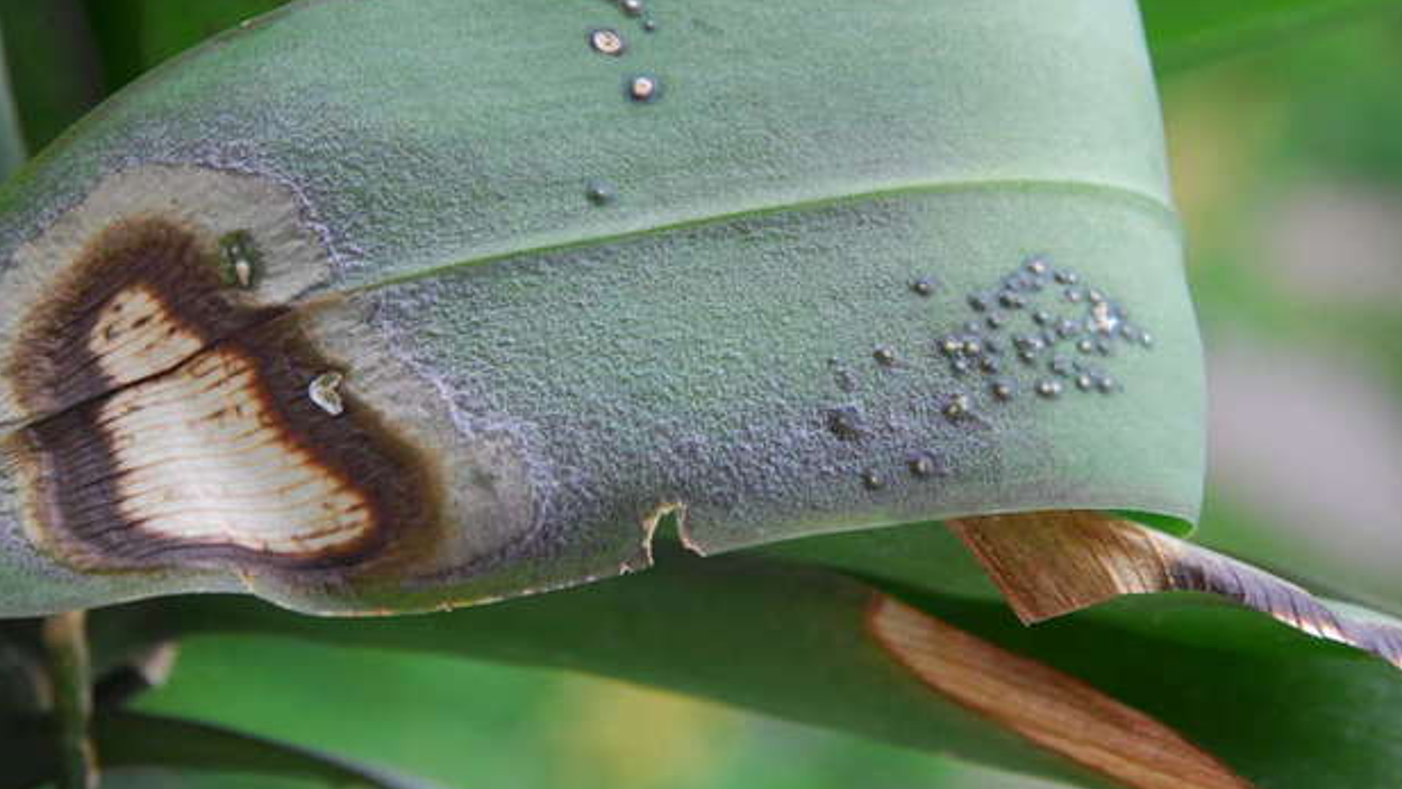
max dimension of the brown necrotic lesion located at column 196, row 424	2 in
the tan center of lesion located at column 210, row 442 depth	10 in
